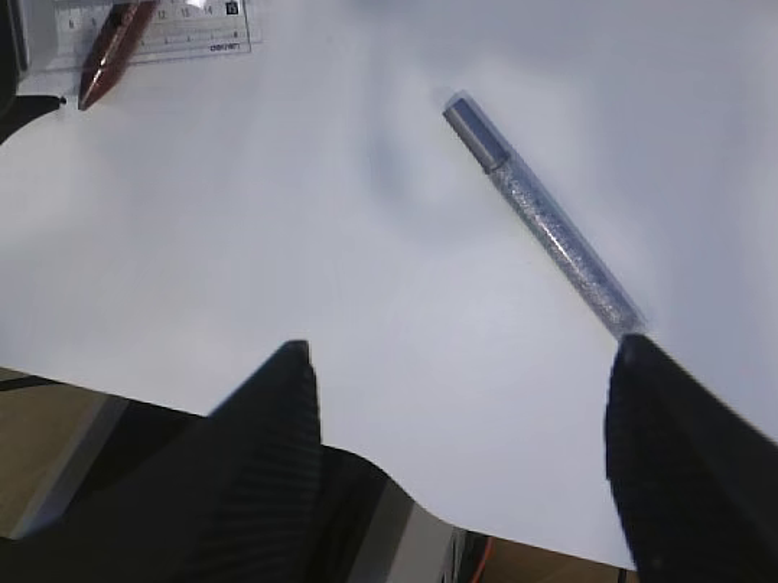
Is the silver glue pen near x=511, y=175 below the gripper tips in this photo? Nope.
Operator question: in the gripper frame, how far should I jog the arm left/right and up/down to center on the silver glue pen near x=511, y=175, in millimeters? To line the gripper up with the silver glue pen near x=511, y=175 in its own frame, it should move 26 mm to the right and 37 mm down.
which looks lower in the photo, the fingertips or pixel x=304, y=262 The fingertips are lower in the photo.
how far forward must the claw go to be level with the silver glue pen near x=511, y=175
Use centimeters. In the gripper's forward direction, the gap from the tips to the silver glue pen near x=511, y=175 measures 17.8 cm.
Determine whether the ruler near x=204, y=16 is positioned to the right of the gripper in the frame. nope
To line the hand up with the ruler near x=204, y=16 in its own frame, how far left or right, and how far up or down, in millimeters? To center the ruler near x=204, y=16 on the tool axis, the gripper moves 105 mm to the left and 22 mm up.
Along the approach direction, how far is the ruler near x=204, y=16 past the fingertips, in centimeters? Counting only the direction the gripper points, the ruler near x=204, y=16 is ahead of the jaw tips by 21.8 cm.
